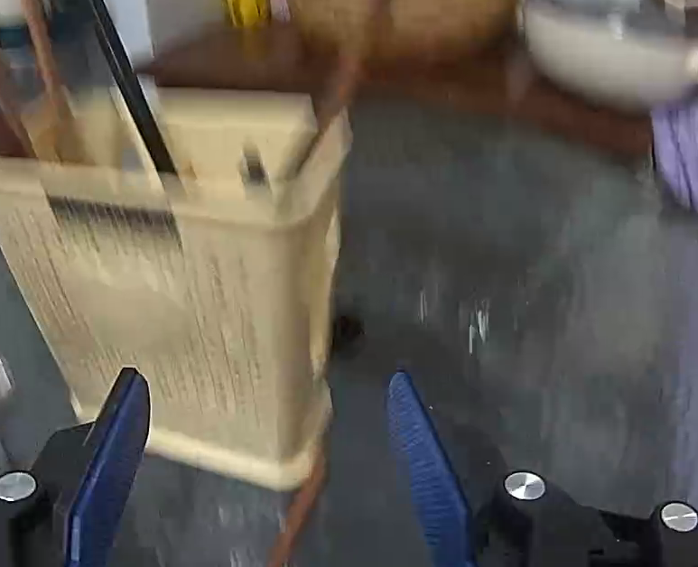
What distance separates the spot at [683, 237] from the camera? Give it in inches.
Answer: I'd estimate 17.1 inches.
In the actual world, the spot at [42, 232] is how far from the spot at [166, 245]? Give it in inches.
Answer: Straight line: 2.2 inches.
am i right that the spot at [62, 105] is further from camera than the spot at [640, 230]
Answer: no
